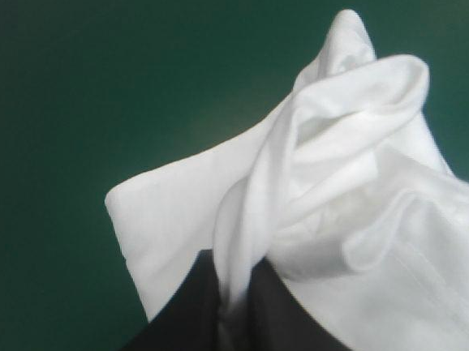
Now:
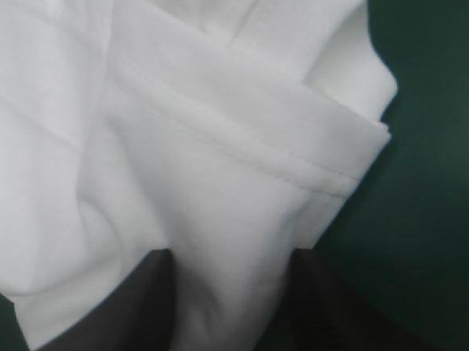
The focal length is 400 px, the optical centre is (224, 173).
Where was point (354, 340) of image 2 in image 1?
on the gripper
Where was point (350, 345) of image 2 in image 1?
on the gripper
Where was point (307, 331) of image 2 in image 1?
on the gripper
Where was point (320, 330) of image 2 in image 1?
on the gripper
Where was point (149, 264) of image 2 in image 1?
on the gripper
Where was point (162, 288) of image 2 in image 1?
on the gripper
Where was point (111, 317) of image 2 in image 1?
on the gripper
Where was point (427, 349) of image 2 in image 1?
on the gripper
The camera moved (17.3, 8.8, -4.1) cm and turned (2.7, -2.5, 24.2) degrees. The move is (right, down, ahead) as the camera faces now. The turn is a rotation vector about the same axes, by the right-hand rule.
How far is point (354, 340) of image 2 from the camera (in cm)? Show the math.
In image 1: it moves with the camera, so can't triangulate
Depth ~ 7.3 cm
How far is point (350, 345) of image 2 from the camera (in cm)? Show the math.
In image 1: it moves with the camera, so can't triangulate
Depth ~ 7.1 cm
